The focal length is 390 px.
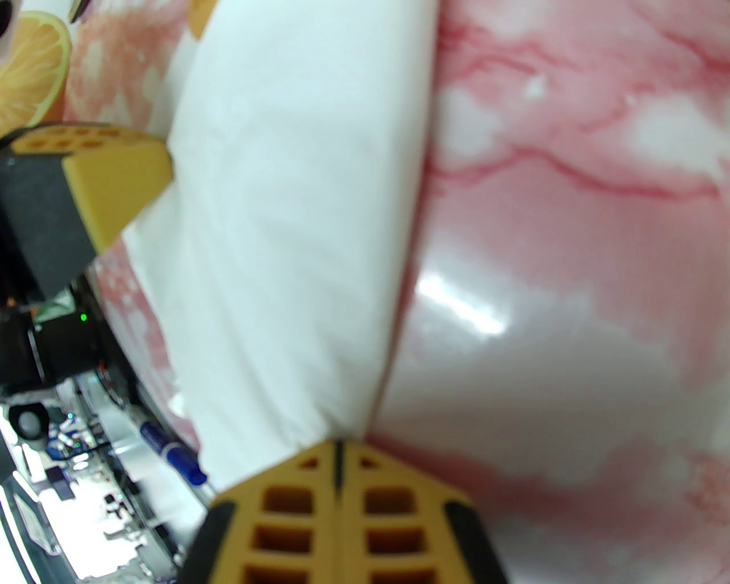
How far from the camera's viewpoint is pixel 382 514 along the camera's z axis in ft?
0.23

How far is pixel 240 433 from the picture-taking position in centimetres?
11.6

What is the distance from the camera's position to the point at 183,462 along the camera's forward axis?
0.19 metres

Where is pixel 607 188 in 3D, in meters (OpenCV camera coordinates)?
(0.038, -0.013, 0.044)

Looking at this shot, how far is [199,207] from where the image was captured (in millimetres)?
103

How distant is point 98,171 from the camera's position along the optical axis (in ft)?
0.31

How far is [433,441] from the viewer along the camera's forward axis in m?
0.08

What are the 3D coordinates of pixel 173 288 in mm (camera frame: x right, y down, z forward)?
(-60, 4, 127)

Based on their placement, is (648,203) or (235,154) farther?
(235,154)

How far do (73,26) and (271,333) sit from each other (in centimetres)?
58.6

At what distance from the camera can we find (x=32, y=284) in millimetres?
108

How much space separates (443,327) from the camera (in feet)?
0.23

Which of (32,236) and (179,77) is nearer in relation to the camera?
(32,236)

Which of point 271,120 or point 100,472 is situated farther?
point 100,472

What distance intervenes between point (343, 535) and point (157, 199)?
0.413ft

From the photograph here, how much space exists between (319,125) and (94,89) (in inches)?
10.38

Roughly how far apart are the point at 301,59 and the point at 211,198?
4.7 centimetres

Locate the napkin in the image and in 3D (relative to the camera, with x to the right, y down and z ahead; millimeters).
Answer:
(296,228), at (-9, -9, 74)
